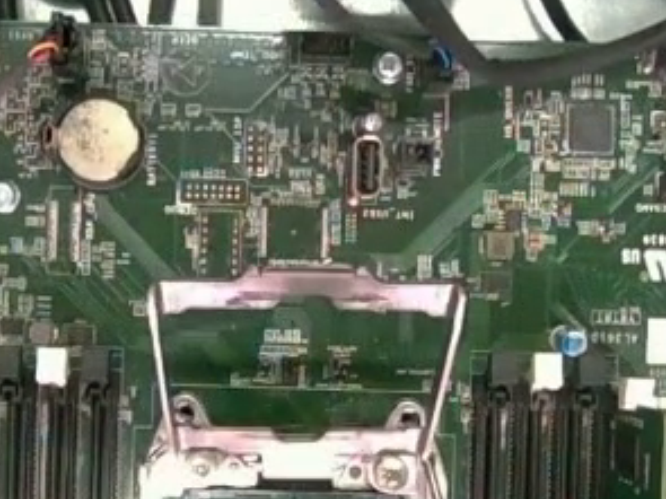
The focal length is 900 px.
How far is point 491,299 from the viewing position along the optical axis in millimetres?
228

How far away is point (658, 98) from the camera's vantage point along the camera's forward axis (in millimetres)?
234

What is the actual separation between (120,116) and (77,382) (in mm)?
66

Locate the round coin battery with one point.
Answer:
[100, 138]

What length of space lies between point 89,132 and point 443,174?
0.290 feet

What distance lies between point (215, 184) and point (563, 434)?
0.106 meters

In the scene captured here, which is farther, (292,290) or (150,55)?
(150,55)

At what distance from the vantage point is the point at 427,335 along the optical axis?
22.6 centimetres

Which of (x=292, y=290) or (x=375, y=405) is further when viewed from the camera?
(x=375, y=405)

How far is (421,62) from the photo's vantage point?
0.230 m

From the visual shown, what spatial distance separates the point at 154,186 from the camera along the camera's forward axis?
22.3 cm

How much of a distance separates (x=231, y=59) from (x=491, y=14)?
7.2 cm

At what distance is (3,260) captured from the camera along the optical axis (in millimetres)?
219

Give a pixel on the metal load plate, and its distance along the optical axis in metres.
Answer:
(301, 369), 0.223 metres

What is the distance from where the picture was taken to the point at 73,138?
0.216m

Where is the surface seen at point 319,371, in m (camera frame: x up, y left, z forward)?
(-0.031, 0.004, 0.224)

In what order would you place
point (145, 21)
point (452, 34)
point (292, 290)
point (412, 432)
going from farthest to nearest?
point (145, 21)
point (412, 432)
point (452, 34)
point (292, 290)

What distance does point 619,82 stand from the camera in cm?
23.3

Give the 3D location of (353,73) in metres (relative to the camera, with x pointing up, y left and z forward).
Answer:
(0.044, -0.005, 0.228)

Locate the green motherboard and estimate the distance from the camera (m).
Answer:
(244,186), 0.224 m
